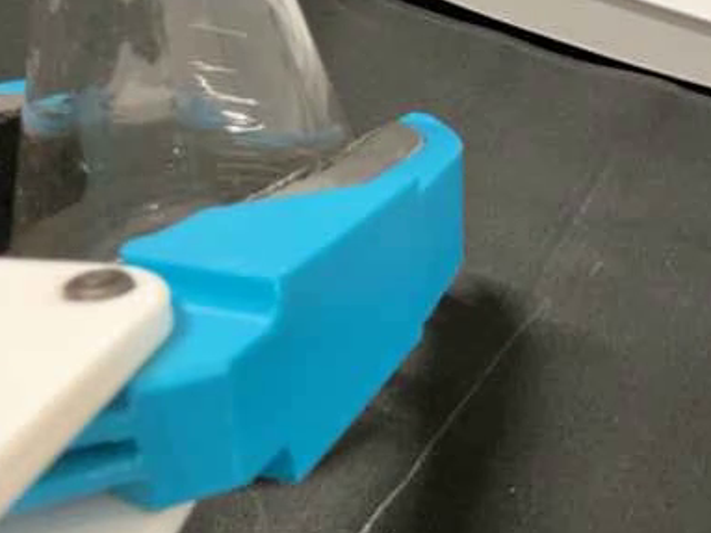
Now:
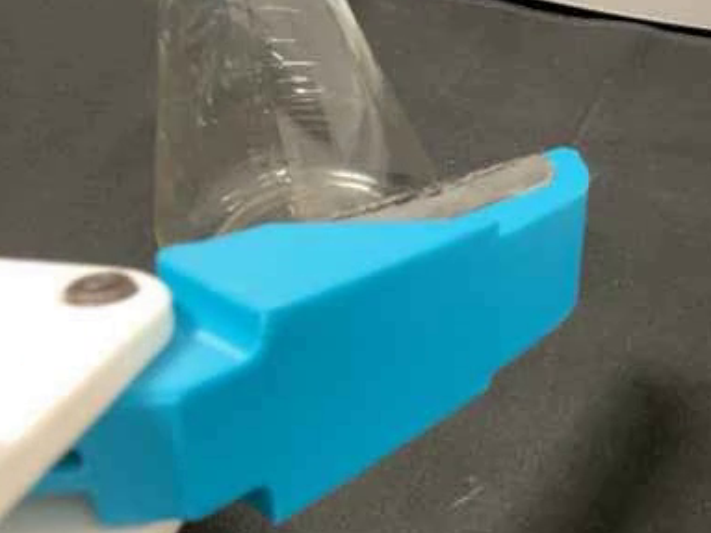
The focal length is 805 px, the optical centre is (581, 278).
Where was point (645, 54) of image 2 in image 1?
[664, 117]
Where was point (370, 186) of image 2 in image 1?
hidden
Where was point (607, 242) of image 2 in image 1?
[606, 359]
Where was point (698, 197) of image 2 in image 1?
out of view
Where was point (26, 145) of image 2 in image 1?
out of view
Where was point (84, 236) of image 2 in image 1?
out of view
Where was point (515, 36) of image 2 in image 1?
[513, 77]
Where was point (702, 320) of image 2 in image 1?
out of view
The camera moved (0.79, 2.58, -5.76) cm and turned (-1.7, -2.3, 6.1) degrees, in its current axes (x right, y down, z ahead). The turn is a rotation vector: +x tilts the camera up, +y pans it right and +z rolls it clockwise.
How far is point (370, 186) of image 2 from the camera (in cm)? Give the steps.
In image 1: hidden, so can't triangulate
Depth ~ 24.2 cm
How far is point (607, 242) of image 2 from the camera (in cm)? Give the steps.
In image 1: (606, 359)
Lens distortion: small
With the camera's turn undone = (606, 359) rotated by (1.7, 2.3, -6.1) degrees = (645, 330)
Shift in y = 330 - 242 = 88 px
Pixels from centre = 330 - 278 = 52 px
Depth = (focal length * move down - pixels from centre * move ahead) / shift = (805 * 2.58 - 52 * (-5.76)) / 88 = (2076.9 - (-299.52)) / 88 = 2376.42 / 88 = 27.0 cm
